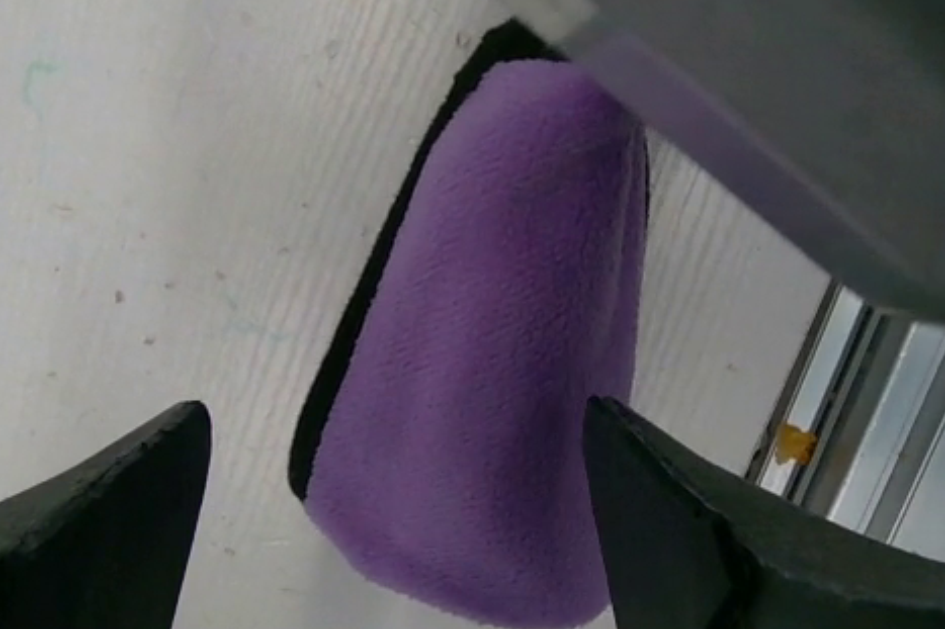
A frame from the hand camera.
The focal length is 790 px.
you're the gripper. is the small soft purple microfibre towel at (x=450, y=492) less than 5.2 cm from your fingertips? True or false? True.
